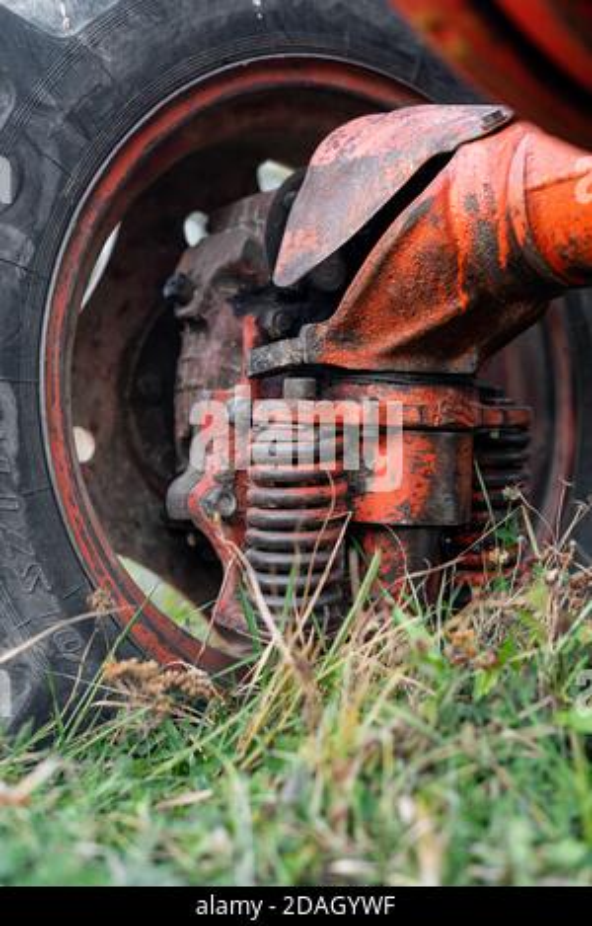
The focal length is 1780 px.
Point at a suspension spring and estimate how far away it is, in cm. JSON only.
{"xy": [298, 510], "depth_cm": 144.8}
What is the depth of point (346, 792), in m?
1.132
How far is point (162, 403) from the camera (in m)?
1.792
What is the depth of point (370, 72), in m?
1.631
